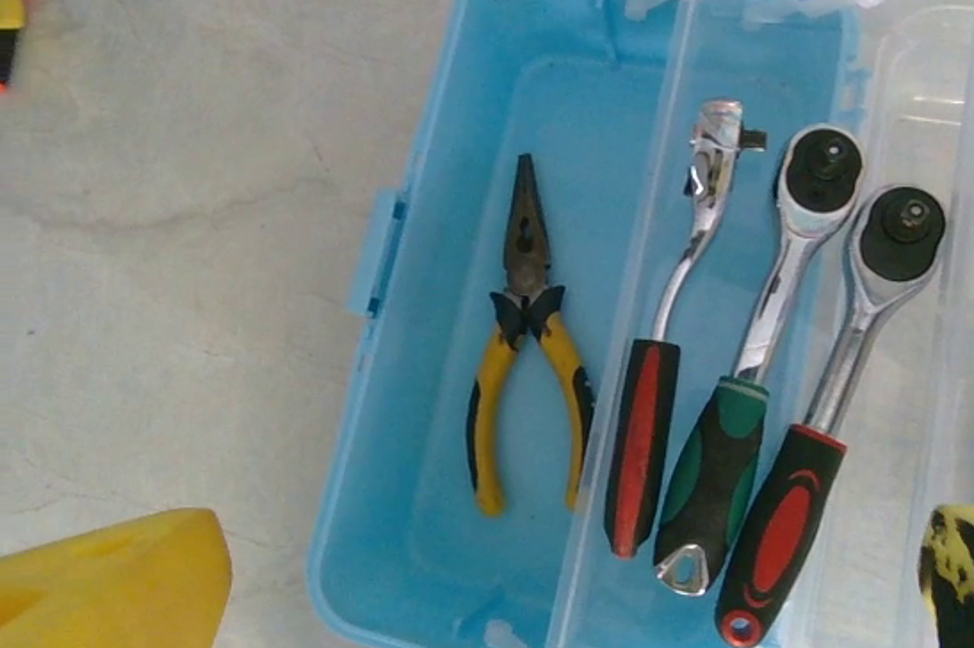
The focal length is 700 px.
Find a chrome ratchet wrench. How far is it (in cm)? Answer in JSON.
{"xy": [821, 171], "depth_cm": 22.0}
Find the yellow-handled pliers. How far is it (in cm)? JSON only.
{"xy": [527, 307], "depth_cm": 31.0}
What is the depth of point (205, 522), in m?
0.089
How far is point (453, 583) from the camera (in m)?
0.298
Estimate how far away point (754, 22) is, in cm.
25.6
